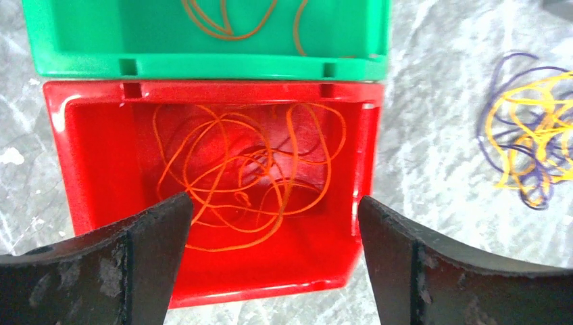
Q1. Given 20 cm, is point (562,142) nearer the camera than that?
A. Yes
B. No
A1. B

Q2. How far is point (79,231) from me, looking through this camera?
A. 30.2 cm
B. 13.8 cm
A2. B

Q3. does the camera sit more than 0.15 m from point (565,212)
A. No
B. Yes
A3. B

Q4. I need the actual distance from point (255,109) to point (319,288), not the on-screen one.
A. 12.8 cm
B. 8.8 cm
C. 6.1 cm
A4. A

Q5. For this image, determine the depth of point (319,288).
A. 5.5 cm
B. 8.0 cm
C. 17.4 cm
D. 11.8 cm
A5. C

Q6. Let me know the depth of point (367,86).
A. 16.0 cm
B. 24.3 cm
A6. A

